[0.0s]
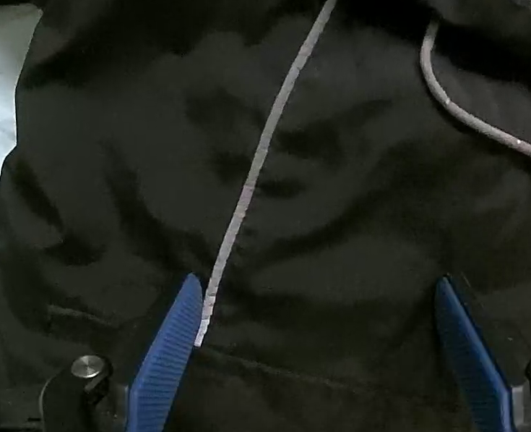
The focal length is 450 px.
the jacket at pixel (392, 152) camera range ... 11.3 cm
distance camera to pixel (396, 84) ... 11.0 cm
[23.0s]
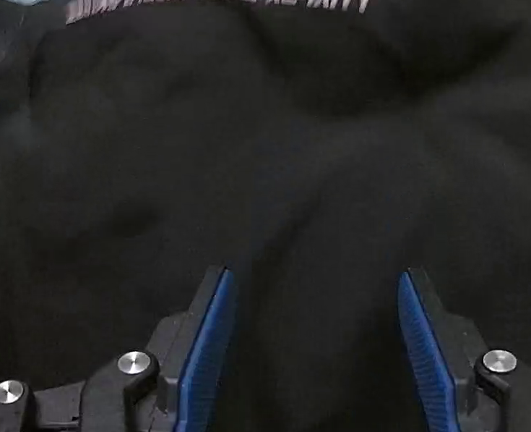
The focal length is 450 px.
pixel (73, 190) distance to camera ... 16.5 cm
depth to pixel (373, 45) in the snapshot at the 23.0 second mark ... 14.3 cm
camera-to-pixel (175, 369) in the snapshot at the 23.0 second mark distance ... 8.2 cm
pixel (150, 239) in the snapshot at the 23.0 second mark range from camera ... 15.2 cm
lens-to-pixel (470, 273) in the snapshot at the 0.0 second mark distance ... 11.1 cm
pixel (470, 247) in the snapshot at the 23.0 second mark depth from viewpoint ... 12.1 cm
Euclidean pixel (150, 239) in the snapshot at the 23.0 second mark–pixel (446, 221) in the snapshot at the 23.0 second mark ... 9.8 cm
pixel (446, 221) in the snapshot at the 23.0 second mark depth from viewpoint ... 12.5 cm
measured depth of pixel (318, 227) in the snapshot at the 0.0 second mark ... 11.7 cm
